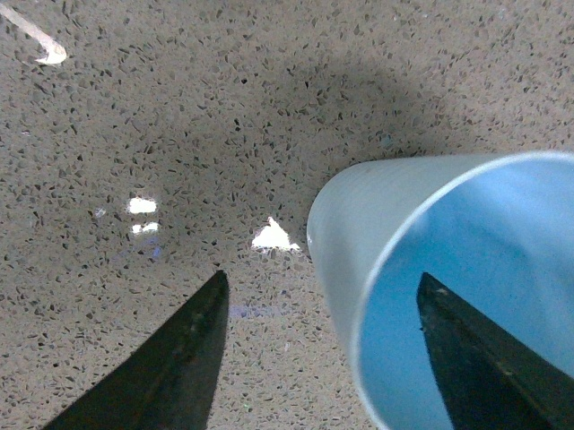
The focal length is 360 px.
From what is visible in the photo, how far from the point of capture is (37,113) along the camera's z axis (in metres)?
0.128

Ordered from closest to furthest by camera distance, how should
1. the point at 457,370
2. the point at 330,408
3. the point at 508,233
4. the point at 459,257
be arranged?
the point at 457,370
the point at 508,233
the point at 459,257
the point at 330,408

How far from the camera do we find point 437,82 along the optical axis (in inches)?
6.04

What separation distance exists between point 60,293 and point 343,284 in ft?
0.395

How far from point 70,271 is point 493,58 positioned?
0.201 meters

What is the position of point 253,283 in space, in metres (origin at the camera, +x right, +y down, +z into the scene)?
(-0.015, 0.028, 0.160)

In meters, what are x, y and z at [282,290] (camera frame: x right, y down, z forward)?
(-0.002, 0.032, 0.164)

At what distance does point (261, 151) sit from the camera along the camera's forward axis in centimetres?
14.7

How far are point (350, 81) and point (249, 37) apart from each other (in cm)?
4.4

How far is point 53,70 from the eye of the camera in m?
0.126

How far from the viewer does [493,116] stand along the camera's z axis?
0.533ft

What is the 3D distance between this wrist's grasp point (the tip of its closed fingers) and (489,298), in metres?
0.069

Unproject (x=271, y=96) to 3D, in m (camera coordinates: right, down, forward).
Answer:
(-0.006, -0.049, 0.142)

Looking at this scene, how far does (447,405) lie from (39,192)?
151 millimetres

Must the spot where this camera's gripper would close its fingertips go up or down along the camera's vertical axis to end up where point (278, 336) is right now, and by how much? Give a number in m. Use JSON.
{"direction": "down", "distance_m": 0.036}

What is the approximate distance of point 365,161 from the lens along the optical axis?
15.5 cm

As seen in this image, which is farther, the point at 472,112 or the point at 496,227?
the point at 472,112

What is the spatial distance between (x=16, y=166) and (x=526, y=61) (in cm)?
21.6

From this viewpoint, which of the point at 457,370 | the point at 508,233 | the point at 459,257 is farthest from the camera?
the point at 459,257

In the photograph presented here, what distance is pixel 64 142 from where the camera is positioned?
132mm

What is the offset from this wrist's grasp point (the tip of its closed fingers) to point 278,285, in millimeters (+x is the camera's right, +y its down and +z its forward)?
(-14, 11, 61)

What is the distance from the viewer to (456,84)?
15.5 centimetres

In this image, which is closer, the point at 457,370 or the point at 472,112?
the point at 457,370

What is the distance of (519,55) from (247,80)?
123mm

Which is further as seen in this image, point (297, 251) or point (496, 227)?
point (297, 251)

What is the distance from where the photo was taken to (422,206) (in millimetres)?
74

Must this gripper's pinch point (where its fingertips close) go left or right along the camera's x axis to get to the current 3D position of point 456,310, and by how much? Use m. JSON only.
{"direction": "right", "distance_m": 0.029}
